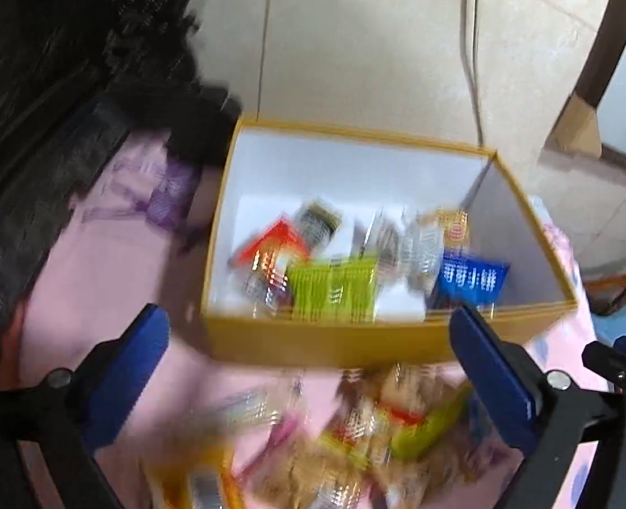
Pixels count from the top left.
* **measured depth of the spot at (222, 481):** 21.2 cm
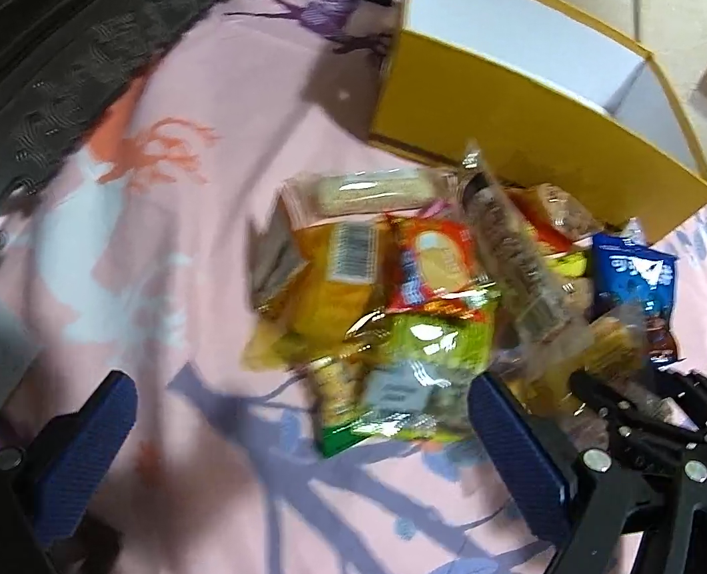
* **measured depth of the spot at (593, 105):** 44.5 cm
